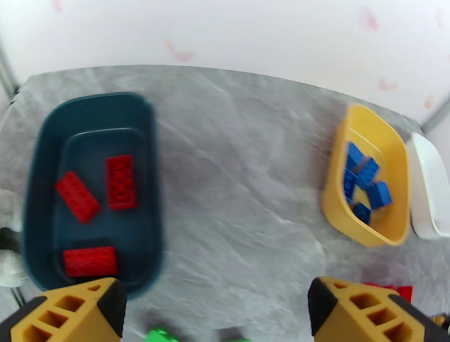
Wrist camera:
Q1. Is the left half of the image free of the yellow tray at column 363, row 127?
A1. yes

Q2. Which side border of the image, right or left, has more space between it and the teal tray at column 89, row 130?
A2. right

